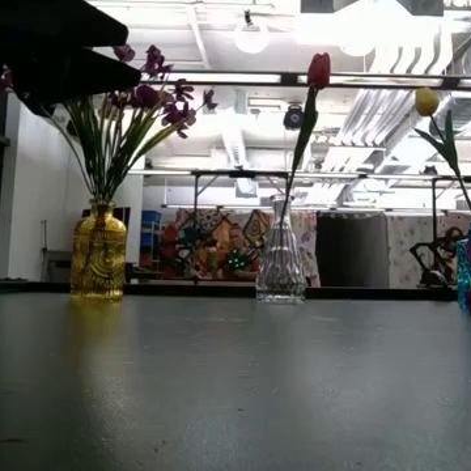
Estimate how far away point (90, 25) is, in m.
0.248
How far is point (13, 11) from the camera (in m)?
0.236
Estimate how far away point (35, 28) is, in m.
0.236
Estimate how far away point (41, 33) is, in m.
0.237
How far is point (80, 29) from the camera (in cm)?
24.5
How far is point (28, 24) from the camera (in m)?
0.234
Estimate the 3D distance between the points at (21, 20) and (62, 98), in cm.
8.7
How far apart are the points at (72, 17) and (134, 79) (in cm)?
6.5
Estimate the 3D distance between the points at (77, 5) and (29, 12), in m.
0.026
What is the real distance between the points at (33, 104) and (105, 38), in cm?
11.4
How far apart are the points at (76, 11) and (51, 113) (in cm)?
12.5
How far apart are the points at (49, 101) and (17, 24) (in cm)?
9.0
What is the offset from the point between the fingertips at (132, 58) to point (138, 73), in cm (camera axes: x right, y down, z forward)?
-0.4, 0.1, 2.4
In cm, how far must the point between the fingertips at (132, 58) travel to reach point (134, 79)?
2.5
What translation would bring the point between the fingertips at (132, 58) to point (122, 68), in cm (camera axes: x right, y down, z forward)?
-1.5, -0.2, 2.3
